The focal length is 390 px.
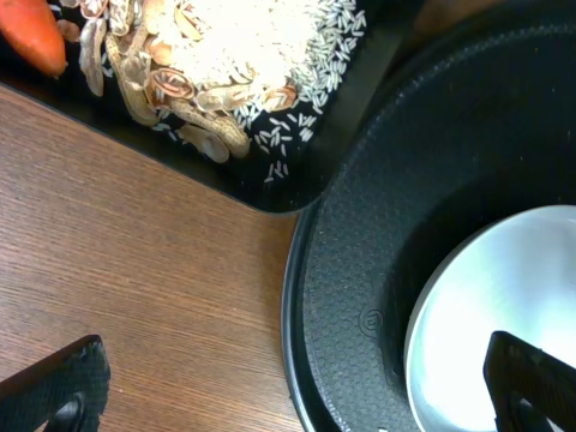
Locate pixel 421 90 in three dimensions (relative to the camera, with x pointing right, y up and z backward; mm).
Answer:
(77, 72, -220)

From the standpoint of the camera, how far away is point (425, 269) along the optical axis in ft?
0.794

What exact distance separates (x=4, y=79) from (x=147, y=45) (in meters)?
0.059

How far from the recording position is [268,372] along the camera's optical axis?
0.785 ft

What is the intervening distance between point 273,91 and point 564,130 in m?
0.189

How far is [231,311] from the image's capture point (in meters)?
0.228

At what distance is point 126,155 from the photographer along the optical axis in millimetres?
202

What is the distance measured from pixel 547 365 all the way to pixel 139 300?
7.73 inches

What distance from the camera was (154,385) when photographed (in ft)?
0.749

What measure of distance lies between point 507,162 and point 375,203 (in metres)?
0.090

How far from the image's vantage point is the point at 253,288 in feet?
0.745

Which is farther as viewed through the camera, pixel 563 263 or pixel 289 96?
pixel 563 263

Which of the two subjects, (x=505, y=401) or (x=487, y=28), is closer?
(x=505, y=401)

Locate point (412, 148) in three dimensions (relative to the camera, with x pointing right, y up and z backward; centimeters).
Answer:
(7.3, 4.0, -22.5)

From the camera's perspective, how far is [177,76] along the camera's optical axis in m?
0.187

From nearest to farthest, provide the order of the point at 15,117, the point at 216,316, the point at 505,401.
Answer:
the point at 505,401, the point at 15,117, the point at 216,316

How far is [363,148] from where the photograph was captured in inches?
8.66
